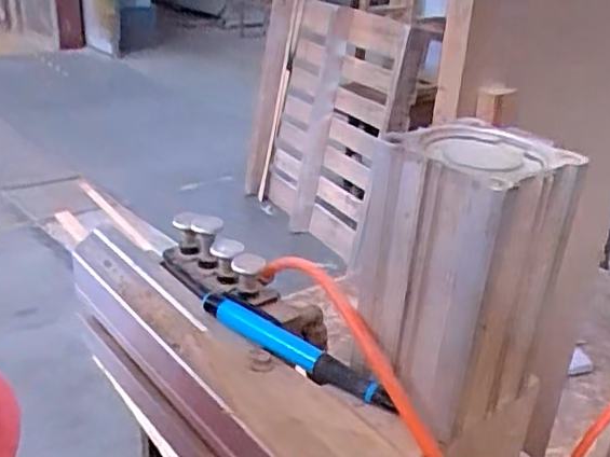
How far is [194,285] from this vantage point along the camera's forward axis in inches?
14.99

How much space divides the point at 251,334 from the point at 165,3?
2.665 metres

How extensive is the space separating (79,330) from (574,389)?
1.482m

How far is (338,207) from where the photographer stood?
2.431 metres

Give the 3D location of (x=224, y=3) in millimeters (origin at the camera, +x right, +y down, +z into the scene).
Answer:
(-317, -881, 2641)

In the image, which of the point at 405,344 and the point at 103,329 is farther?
the point at 103,329

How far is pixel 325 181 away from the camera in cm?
239.5

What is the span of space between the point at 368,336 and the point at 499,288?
61mm

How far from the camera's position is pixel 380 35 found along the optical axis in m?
1.873

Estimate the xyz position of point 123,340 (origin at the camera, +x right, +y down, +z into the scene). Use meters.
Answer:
(-0.107, 0.066, 0.399)

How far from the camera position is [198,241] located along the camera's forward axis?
390mm

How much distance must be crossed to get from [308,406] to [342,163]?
6.736 feet

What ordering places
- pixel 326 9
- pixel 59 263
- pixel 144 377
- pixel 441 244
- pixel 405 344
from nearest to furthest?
pixel 441 244, pixel 405 344, pixel 144 377, pixel 326 9, pixel 59 263

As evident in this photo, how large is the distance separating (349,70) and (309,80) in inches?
5.74

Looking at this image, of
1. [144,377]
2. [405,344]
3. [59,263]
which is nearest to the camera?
[405,344]

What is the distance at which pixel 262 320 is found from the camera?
0.340 meters

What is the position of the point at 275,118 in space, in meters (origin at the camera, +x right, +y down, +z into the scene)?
(-0.091, -0.344, 2.097)

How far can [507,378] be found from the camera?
30.9cm

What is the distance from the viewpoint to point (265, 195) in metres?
2.709

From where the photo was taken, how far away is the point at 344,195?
7.806 feet

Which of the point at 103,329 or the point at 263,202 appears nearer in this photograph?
the point at 103,329

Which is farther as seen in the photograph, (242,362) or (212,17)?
(212,17)

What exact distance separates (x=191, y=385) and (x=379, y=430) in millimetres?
102
